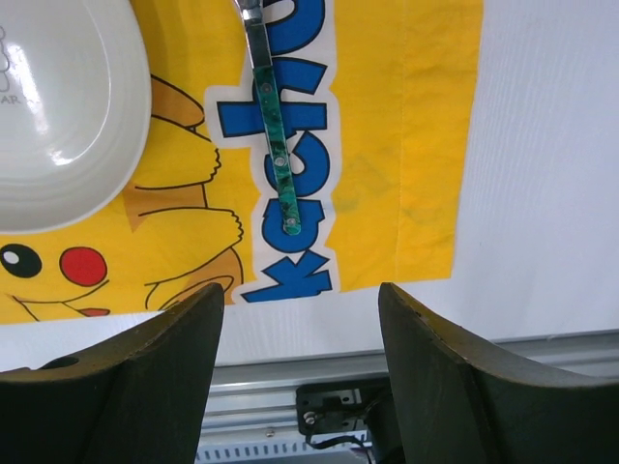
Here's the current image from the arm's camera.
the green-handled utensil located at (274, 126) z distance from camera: 23.4 cm
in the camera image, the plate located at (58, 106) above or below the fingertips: above
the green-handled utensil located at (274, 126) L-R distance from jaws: 1.8 cm left
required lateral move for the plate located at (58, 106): left
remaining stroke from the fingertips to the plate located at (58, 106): 12.1 cm
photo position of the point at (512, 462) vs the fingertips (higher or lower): lower
